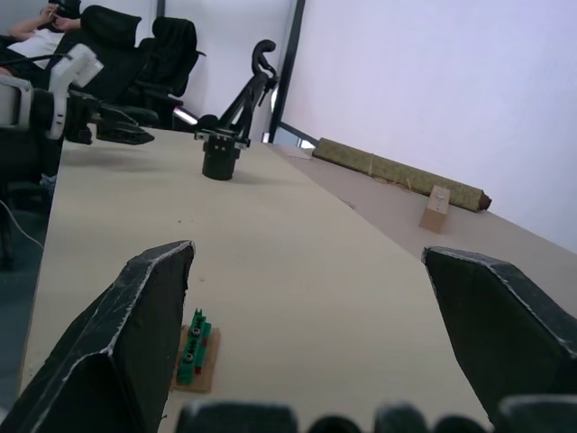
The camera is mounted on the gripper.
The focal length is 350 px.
what is distance of the surface at (320, 161) to the camera
In millimeters, please. Reply in plain English. Its depth is about 788 mm.
What depth does the camera see the surface at (45, 337) at? In millimeters, please. Reply in plain English. Around 206 mm.
Between the surface at (113, 299) and the surface at (74, 133), what's closest to the camera? Reply in plain English. The surface at (113, 299), it seems.
I'm checking: the surface at (536, 161) further than 2000 mm from the camera? no
